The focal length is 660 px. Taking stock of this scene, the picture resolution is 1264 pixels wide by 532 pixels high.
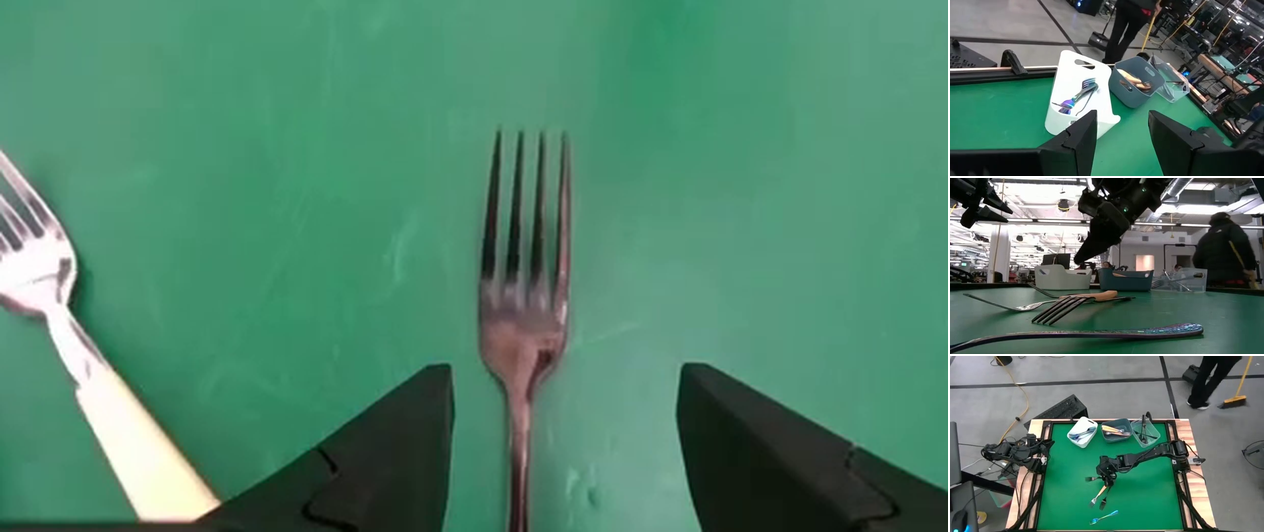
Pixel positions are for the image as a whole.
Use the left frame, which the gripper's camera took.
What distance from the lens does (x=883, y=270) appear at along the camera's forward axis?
7.51 inches

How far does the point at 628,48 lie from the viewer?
0.732ft

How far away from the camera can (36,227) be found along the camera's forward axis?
0.633 feet

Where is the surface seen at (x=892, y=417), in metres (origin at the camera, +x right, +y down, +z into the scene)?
(0.113, 0.041, 0.173)

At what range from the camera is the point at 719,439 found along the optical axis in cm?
8.7

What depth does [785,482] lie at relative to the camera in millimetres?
70

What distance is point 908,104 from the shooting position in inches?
8.47

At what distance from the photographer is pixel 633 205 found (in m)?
0.20

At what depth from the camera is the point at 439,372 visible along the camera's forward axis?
3.98 inches

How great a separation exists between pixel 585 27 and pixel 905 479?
19.0cm

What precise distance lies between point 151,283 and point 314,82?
0.08 metres

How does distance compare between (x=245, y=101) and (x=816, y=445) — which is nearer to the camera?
(x=816, y=445)

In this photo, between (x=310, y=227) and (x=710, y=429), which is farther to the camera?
(x=310, y=227)

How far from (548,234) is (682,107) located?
6.5 centimetres

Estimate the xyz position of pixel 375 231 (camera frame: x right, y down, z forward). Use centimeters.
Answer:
(-2.8, -1.0, 19.4)

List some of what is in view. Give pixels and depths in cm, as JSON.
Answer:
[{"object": "black-handled fork", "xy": [523, 329], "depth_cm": 18.2}]

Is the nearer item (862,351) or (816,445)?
(816,445)

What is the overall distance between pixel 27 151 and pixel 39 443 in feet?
0.30
